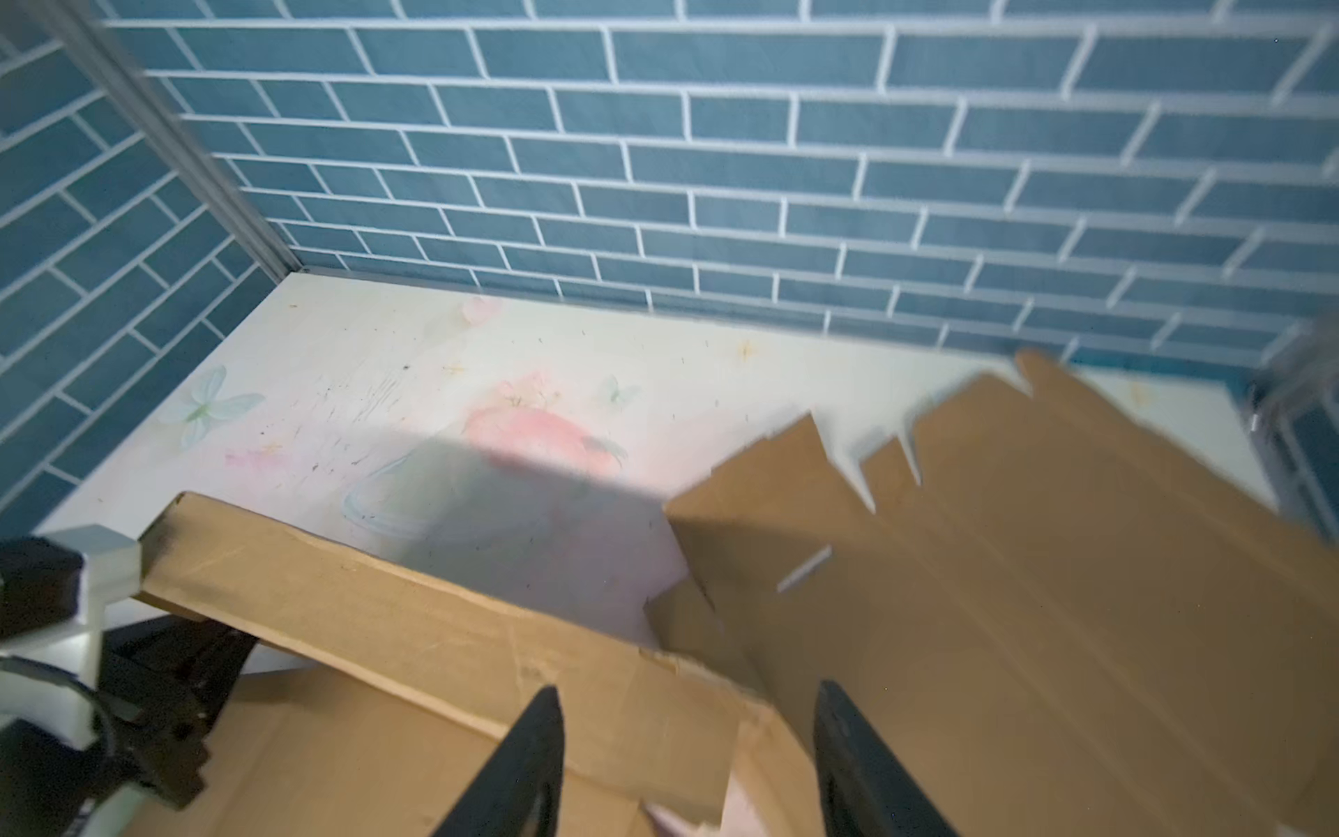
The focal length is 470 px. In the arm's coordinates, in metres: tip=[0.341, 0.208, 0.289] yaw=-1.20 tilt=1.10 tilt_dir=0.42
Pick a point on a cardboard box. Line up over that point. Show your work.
Cardboard box: at (1071, 623)
Where the gripper would land: (706, 756)
Offset right in the image ≈ 0.266 m
Offset up in the image ≈ 0.085 m
Image right, in the arm's axes = (cos(yaw), sin(yaw)) = (cos(-1.20), sin(-1.20)) = (0.362, -0.932)
Image up, in the arm's axes = (-sin(yaw), cos(yaw)) = (0.932, 0.362)
Move = offset right × image right + offset up × image up = 0.266 × (0.362, -0.932) + 0.085 × (0.932, 0.362) = (0.176, -0.217) m
Target = tip + move = (0.341, 0.208) + (0.176, -0.217) = (0.517, -0.009) m
Length of the move = √(0.176² + (-0.217)²) = 0.279 m
Already lined up (within 0.02 m)? 0.279 ≥ 0.02, so no
